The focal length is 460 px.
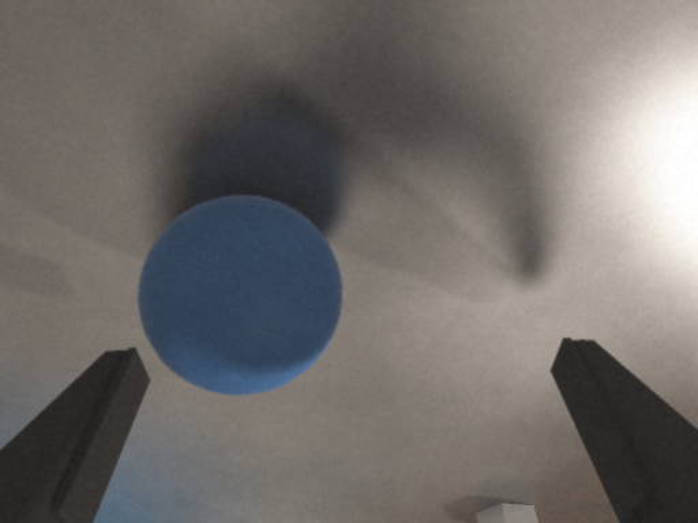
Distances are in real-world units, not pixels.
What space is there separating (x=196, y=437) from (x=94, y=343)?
57 mm

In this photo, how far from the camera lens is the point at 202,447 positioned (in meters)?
0.17

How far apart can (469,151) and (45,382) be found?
0.486ft

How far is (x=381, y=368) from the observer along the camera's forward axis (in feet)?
0.46

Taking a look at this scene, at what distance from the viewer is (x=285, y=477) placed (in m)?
0.19

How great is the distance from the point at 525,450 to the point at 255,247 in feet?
0.48

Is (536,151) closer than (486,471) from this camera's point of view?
Yes

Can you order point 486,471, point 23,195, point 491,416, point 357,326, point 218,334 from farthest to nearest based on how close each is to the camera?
point 486,471, point 491,416, point 357,326, point 23,195, point 218,334

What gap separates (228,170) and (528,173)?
6.4cm

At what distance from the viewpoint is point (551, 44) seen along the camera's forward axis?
3.16 inches

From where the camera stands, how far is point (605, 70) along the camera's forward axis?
83 millimetres

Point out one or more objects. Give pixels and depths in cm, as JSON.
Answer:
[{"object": "ball", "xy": [240, 294], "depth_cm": 7.3}]

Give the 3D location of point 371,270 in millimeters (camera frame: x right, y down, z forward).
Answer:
(6, 2, 115)

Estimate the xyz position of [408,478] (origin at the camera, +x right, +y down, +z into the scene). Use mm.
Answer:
(24, 90, 187)

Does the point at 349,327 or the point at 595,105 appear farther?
the point at 349,327

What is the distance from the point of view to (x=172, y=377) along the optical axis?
145mm

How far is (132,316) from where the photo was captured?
127 millimetres

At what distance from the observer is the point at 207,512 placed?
21.3 cm
